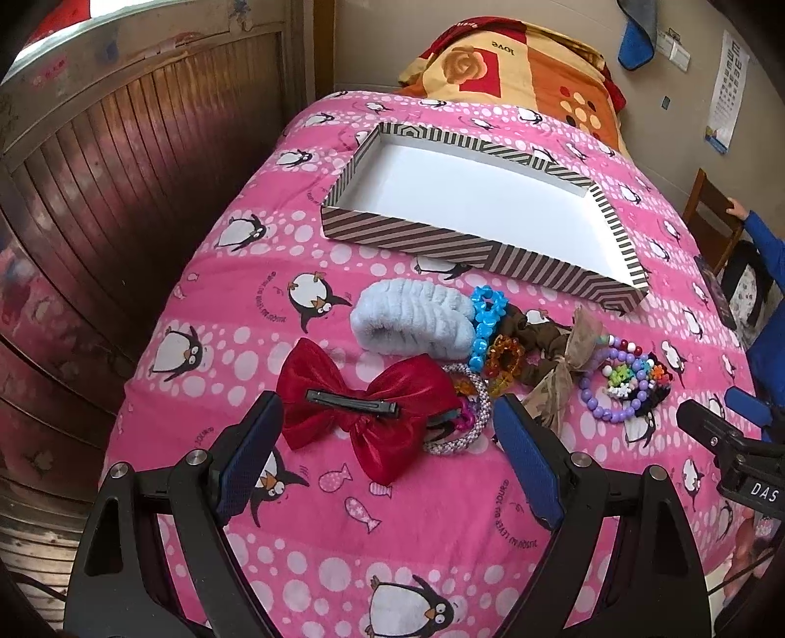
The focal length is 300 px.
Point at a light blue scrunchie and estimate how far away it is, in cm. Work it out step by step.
Position in the image: (412, 324)
Edges: (350, 312), (472, 324)
Span in pixels = √((472 - 350)² + (324 - 312)²) = 123 px
Physical span ≈ 7.9 cm
Depth = focal length · physical span / span in pixels = 300 · 7.9 / 123 = 19.3 cm
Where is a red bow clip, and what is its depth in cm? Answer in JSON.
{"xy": [368, 417], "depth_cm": 16.3}
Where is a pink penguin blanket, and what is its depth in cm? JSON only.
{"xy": [393, 530], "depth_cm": 14.4}
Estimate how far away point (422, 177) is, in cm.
33.4
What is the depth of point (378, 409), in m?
0.160
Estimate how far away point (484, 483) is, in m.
0.162
